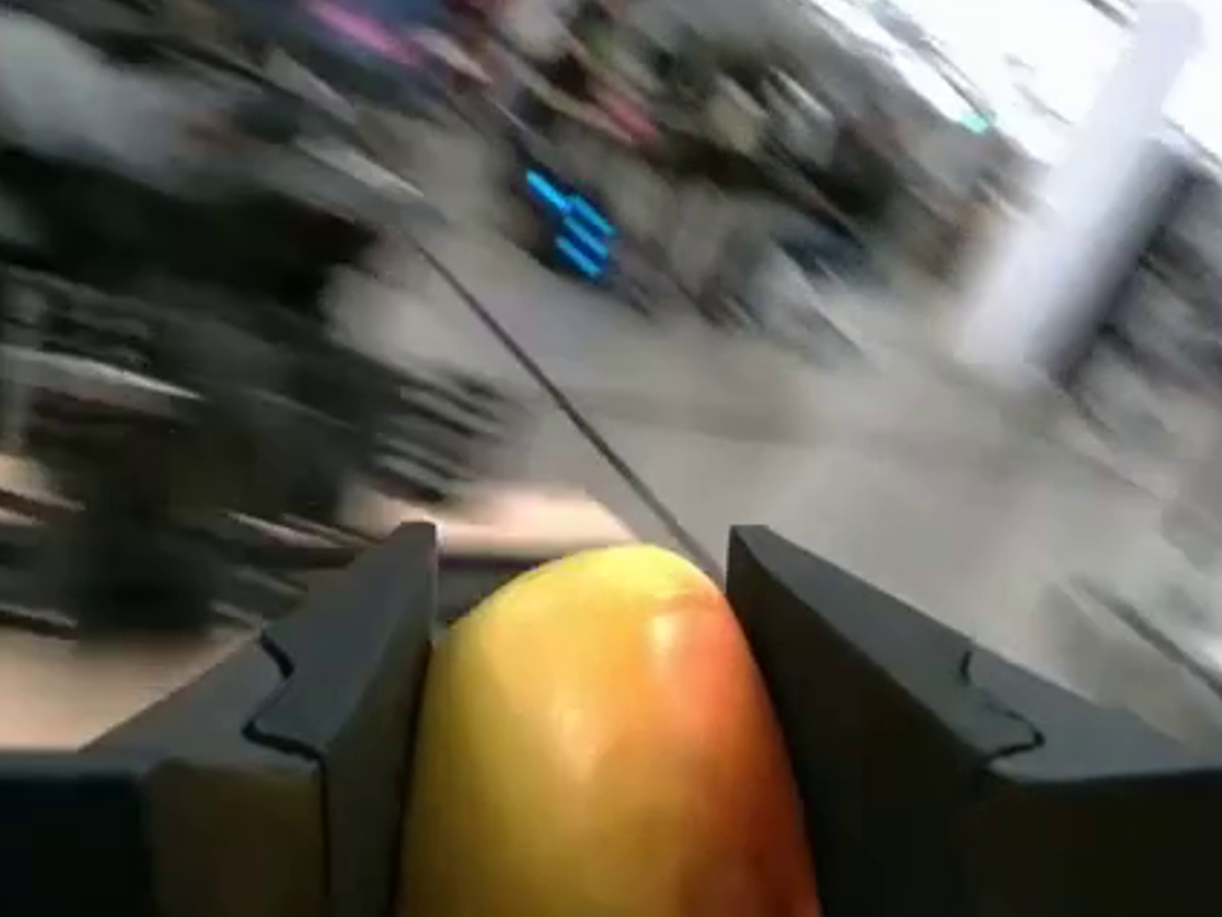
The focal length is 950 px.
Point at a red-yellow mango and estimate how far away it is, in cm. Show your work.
Pixel: (606, 728)
Edges: (419, 731), (779, 731)
Size in pixels = 779 - 419 = 360 px
Real size: about 3.2 cm
Depth = focal length * real size / size in pixels = 950 * 3.2 / 360 = 8.4 cm
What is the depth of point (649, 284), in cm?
531.7
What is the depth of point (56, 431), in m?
0.310
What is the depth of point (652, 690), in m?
0.079
